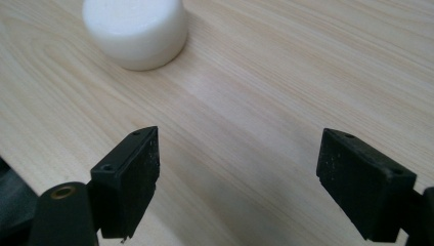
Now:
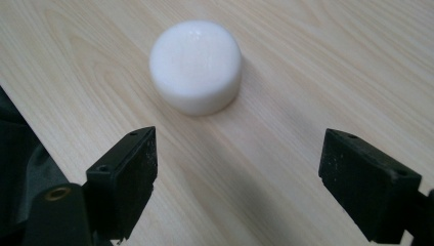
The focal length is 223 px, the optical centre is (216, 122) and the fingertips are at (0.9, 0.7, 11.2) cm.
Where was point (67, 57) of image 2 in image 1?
[0, 38]
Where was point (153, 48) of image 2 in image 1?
[85, 1]
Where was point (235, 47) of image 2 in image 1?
out of view
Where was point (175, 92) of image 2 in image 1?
[111, 34]
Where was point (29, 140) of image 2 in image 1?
out of view
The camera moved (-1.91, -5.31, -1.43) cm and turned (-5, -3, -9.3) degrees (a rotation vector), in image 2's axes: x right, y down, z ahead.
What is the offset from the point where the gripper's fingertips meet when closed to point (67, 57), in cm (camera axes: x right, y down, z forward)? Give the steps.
Match in image 1: (0, 38)
Lens distortion: small
Without the rotation = (0, 38) rotated by (5, 3, 9.3) degrees = (30, -14)
Parallax in y = -14 - 57 = -71 px
Pixels from centre = -14 - 122 = -136 px
Depth = (focal length * move down - pixels from centre * move ahead) / parallax = (223 * (-5.31) - (-136) * (-1.43)) / (-71) = (-1184.13 - 194.48) / (-71) = -1378.61 / (-71) = 19.4 cm
Right of the camera ~ -13.2 cm
Down from the camera ~ -5.7 cm
Offset = (right, down, depth) - fingertips = (-13.2, -5.7, 19.4) - (0.9, 0.7, 11.2) = (-14.1, -6.4, 8.2) cm
If I closed now, would that point be between the fingertips? no
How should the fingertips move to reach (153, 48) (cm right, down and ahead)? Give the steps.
Match in image 1: (85, 1)
Lens distortion: small
Without the rotation = (85, 1) rotated by (5, 3, 9.3) degrees = (117, -41)
Parallax in y = -41 - 48 = -89 px
Pixels from centre = -41 - 122 = -163 px
Depth = (focal length * move down - pixels from centre * move ahead) / parallax = (223 * (-5.31) - (-163) * (-1.43)) / (-89) = (-1184.13 - 233.09) / (-89) = -1417.22 / (-89) = 15.9 cm
Right of the camera = (x - centre x) * depth / focal length = (153 - 216) * 15.9 / 223 = -4.5 cm
Down from the camera = (y - centre y) * depth / focal length = (48 - 122) * 15.9 / 223 = -5.3 cm
Offset = (right, down, depth) - fingertips = (-4.5, -5.3, 15.9) - (0.9, 0.7, 11.2) = (-5.4, -6.0, 4.7) cm
If I closed now, would that point be between the fingertips? no
